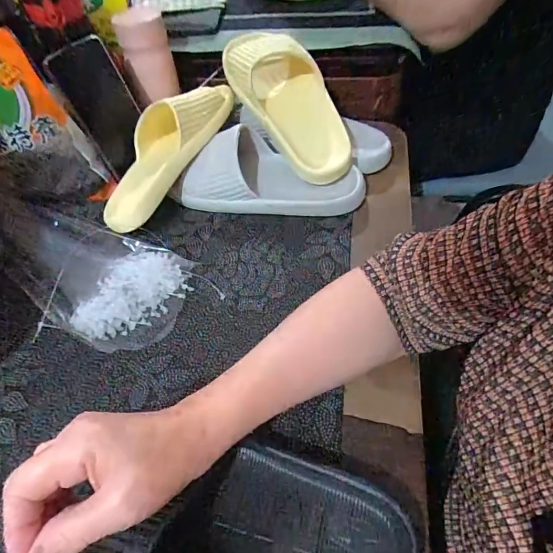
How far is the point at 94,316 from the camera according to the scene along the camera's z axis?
1.328 feet

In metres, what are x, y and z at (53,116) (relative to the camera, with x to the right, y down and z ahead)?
(-0.249, -0.179, 0.459)

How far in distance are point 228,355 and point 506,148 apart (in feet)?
2.310

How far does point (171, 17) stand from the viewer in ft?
2.087

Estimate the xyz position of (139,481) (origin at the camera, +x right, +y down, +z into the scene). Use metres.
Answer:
(-0.077, 0.115, 0.230)

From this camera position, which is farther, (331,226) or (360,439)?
(331,226)

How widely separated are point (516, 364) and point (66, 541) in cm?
27.8

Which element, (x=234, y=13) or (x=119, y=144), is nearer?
(x=119, y=144)

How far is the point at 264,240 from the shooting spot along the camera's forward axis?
1.580 feet

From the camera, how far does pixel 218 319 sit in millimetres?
421

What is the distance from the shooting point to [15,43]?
15.83 inches

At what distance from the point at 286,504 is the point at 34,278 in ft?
1.131

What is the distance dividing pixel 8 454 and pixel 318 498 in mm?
265

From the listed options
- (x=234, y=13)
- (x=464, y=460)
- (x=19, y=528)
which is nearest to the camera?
(x=19, y=528)

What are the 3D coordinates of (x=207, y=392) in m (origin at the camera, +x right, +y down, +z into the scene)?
(-0.047, 0.079, 0.282)

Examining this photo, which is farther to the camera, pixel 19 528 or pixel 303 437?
pixel 303 437

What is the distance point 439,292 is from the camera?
305 millimetres

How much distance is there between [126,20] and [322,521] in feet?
1.986

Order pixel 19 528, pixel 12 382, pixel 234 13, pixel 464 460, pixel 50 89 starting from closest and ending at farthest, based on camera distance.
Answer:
pixel 19 528
pixel 464 460
pixel 12 382
pixel 50 89
pixel 234 13

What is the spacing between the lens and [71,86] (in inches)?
19.99

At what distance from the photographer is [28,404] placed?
0.379 metres

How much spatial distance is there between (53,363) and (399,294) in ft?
1.080

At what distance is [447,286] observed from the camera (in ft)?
0.976
